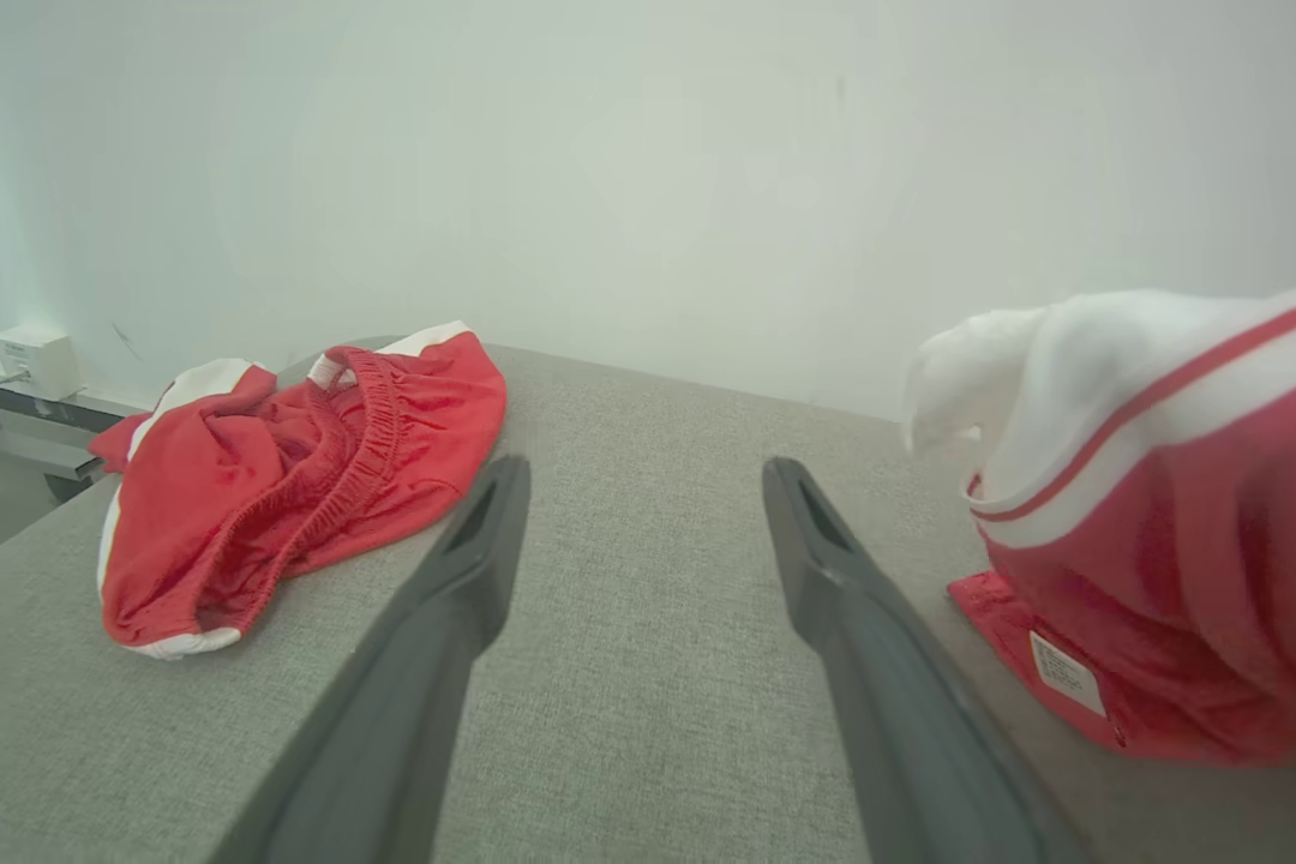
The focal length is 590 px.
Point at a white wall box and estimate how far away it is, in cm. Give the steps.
Location: (36, 359)
Endpoints: (25, 325), (49, 399)
Size in the image = sqrt((49 - 25)^2 + (399 - 325)^2) = 78 px
Real size: about 10.9 cm
Depth = focal length * real size / size in the image = 590 * 10.9 / 78 = 82.4 cm
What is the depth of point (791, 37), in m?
0.518
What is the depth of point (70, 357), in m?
0.824
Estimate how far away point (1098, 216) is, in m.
0.538
